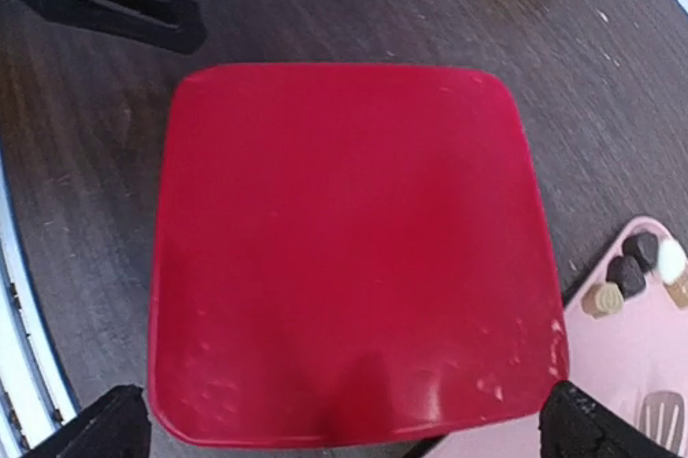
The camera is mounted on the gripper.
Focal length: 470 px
- Am I to the right of the pink tray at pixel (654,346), meaning I should slide left? True or false?
- false
- How far does the red lid sit to either side of the jaws?
- The off-center distance of the red lid from the gripper centerline is 0.3 in right.
- Along the approach direction, how far is the red lid past the fingertips?
- The fingertips would draw level with the red lid after a forward move of 3.6 in.
